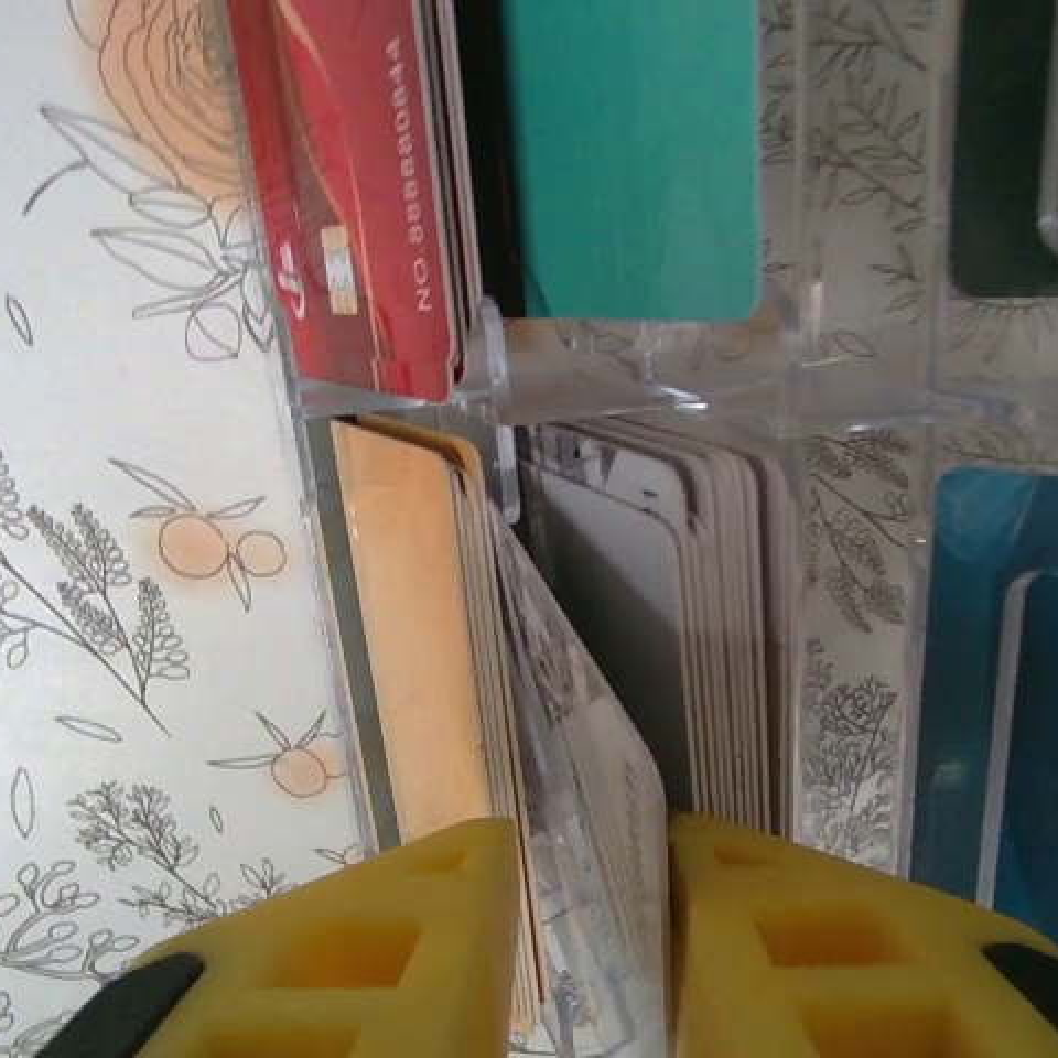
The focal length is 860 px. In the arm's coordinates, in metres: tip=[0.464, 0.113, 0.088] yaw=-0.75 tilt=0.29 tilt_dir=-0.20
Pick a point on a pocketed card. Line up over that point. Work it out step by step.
Pocketed card: pixel (344, 153)
Spot straight below the gripper: (590, 856)
Gap right in the picture ≈ -0.019 m
Gap up in the picture ≈ 0.075 m
Picture right, in the arm's axes = (cos(yaw), sin(yaw)) = (cos(-0.75), sin(-0.75)) = (0.732, -0.682)
Picture up, in the arm's axes = (-sin(yaw), cos(yaw)) = (0.682, 0.732)
Move = gap right × picture right + gap up × picture up = -0.019 × (0.732, -0.682) + 0.075 × (0.682, 0.732) = (0.037, 0.068) m
New position = tip + move = (0.464, 0.113) + (0.037, 0.068) = (0.501, 0.181) m
Length of the move = √(0.037² + 0.068²) = 0.077 m
Lined up before the move (within 0.02 m)? 0.077 ≥ 0.02, so no
